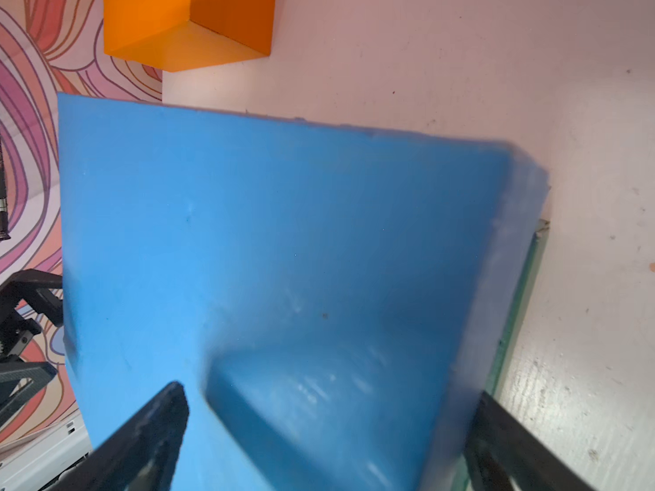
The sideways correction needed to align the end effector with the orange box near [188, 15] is 0.158 metres to the left.
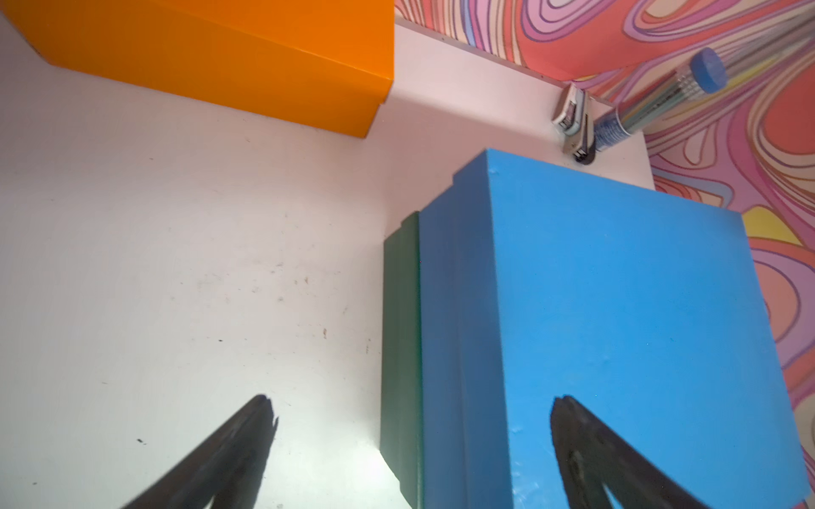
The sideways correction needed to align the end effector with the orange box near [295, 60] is 0.112 metres to the left.
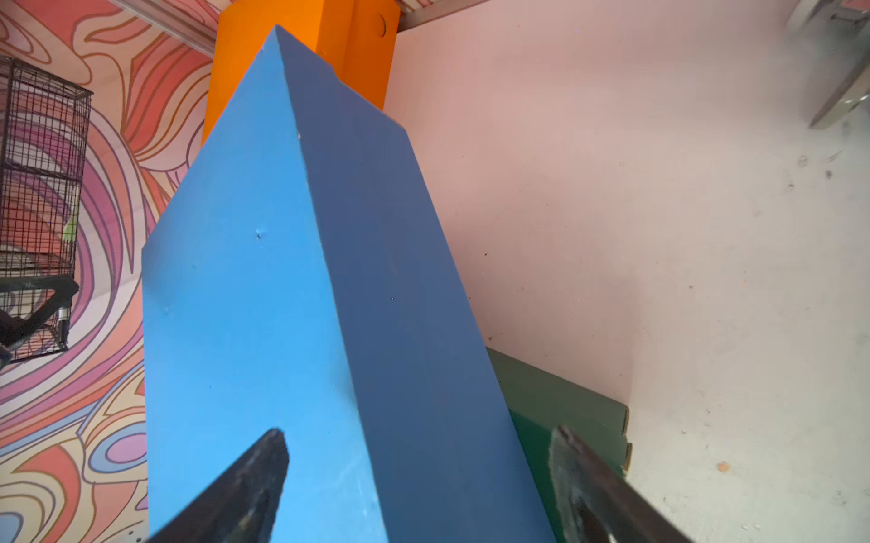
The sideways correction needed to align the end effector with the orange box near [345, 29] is 0.098 metres to the left.
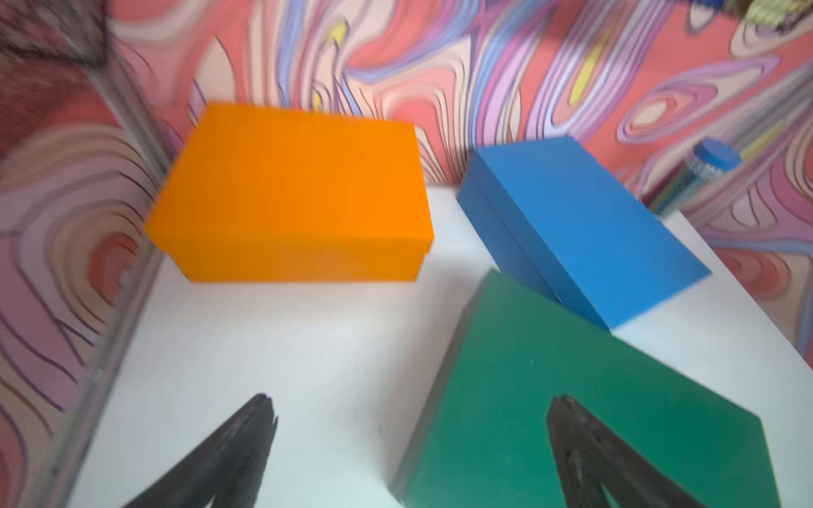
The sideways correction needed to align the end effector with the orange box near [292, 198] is 0.147 metres to the left.
